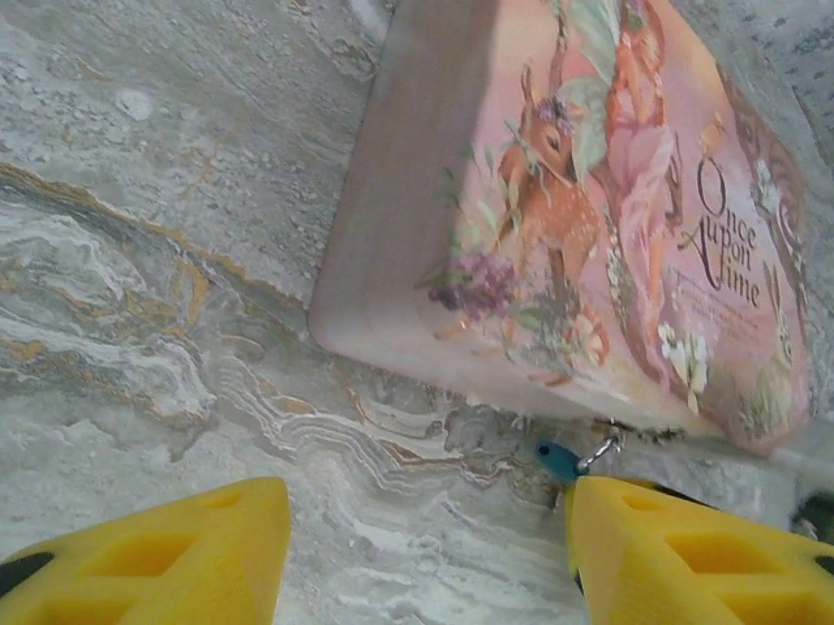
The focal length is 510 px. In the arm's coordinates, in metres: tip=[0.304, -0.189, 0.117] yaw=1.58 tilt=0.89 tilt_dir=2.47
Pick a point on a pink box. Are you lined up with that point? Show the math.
Pink box: pixel (587, 195)
Going straight down, the gripper lands at: (244, 464)
Gap right in the picture: about 0.074 m
Gap up in the picture: about 0.085 m
Picture right, in the arm's axes = (cos(yaw), sin(yaw)) = (cos(1.58), sin(1.58)) = (-0.009, 1.000)
Picture up, in the arm's axes = (-sin(yaw), cos(yaw)) = (-1.000, -0.009)
Move = gap right * picture right + gap up * picture up = 0.074 * (-0.009, 1.000) + 0.085 * (-1.000, -0.009) = (-0.086, 0.073) m
New position = tip + move = (0.304, -0.189) + (-0.086, 0.073) = (0.218, -0.116) m
Length of the move = sqrt((-0.086)^2 + 0.073^2) = 0.113 m
Lined up (within 0.02 m)? 0.113 >= 0.02, so no
